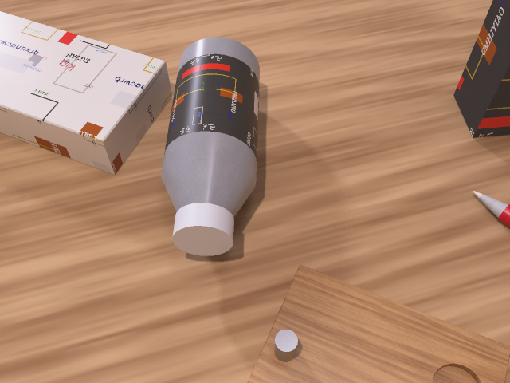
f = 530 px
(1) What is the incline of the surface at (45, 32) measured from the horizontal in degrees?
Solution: 0 deg
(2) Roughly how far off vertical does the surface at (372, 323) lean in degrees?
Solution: 90 deg
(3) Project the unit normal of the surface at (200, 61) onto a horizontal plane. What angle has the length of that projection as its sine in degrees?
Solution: 19 deg
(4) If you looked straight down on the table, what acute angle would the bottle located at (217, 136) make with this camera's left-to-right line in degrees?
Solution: 88 deg
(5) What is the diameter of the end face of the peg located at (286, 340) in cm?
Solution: 1.0 cm
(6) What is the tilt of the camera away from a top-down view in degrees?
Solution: 35 deg
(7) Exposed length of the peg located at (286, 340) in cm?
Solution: 1.5 cm
